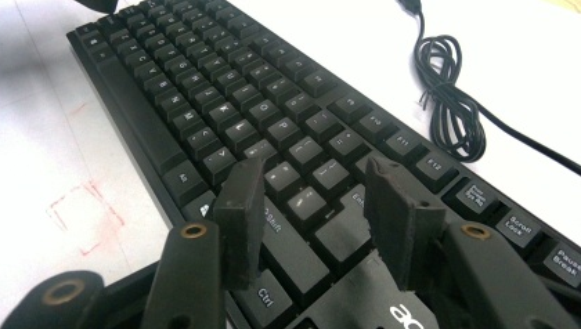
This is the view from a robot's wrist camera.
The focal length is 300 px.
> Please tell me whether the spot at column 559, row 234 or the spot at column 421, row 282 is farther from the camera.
spot at column 559, row 234
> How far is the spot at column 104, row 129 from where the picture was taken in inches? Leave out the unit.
7.9
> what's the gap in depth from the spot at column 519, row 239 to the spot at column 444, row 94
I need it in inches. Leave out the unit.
2.6
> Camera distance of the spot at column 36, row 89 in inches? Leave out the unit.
9.0
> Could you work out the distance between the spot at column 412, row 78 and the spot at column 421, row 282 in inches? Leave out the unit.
7.1
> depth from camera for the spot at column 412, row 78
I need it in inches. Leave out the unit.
8.6
